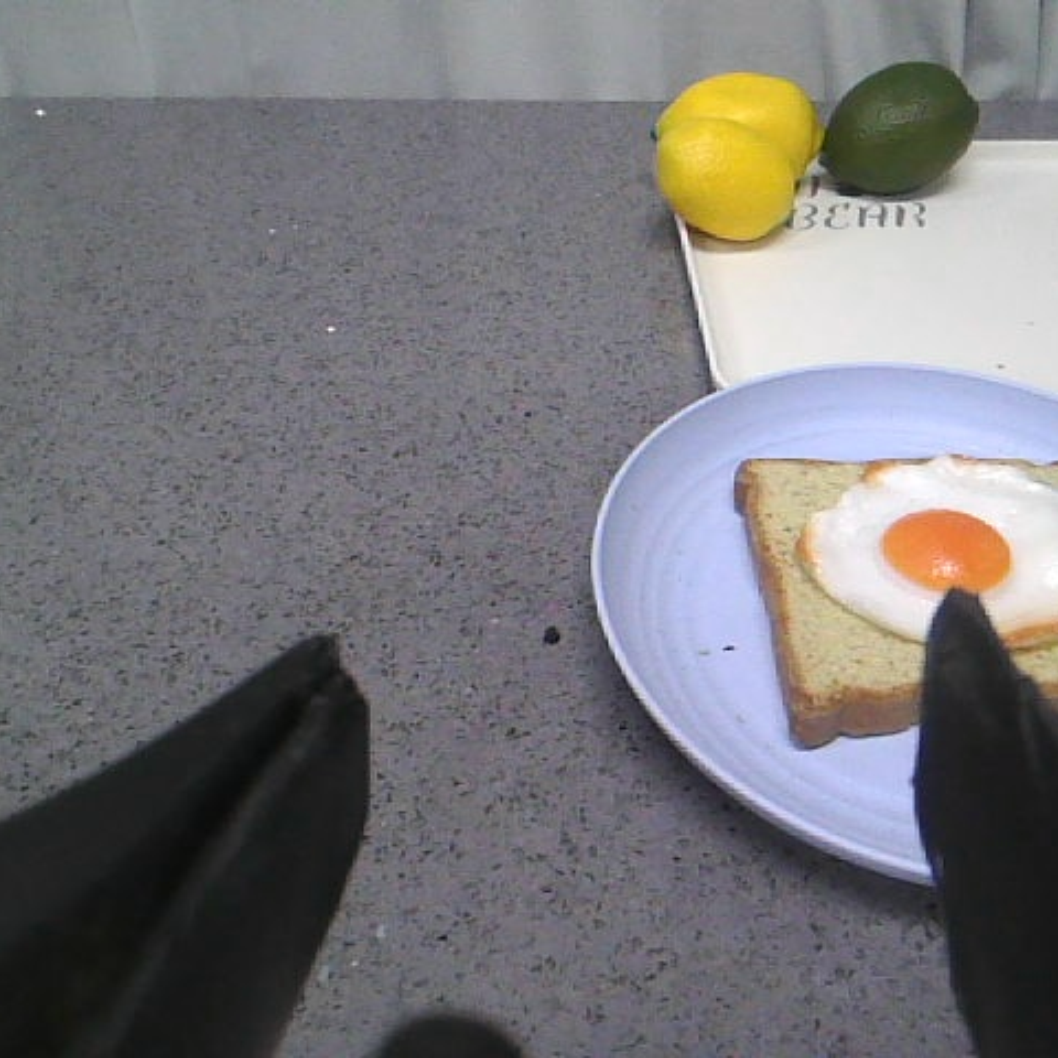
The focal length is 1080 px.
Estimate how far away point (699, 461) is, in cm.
40.4
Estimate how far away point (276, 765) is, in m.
0.088
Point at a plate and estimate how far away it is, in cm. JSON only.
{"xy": [679, 607], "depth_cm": 36.3}
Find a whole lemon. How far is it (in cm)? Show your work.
Location: (724, 177)
Opposite edges: (657, 178), (794, 178)
Size in pixels = 794 − 657 = 137 px
Actual size ≈ 6.9 cm
Depth = focal length × actual size ÷ size in pixels = 1080 × 6.9 ÷ 137 = 54.4 cm
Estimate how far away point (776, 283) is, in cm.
53.8
